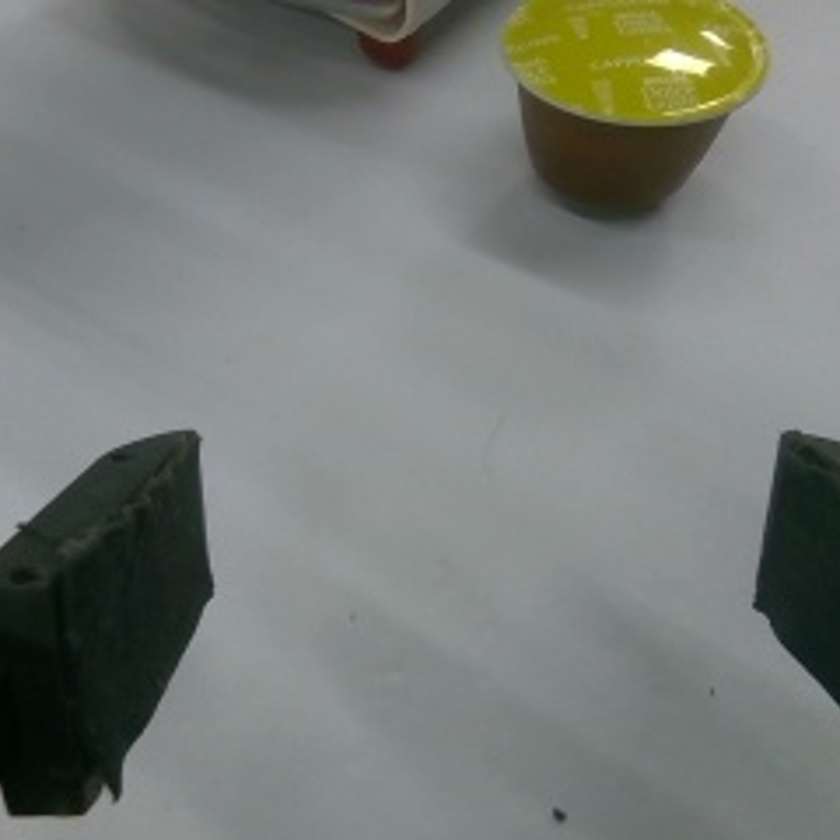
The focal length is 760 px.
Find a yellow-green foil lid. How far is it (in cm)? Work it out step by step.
Position in the image: (638, 61)
Opposite edges: (509, 63), (764, 63)
Apparent span = 764 - 509 = 255 px
Physical span ≈ 4.9 cm
Depth = focal length × physical span / apparent span = 760 × 4.9 / 255 = 14.6 cm
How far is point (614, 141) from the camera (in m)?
0.147
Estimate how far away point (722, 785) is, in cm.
11.1
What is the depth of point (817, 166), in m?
0.187
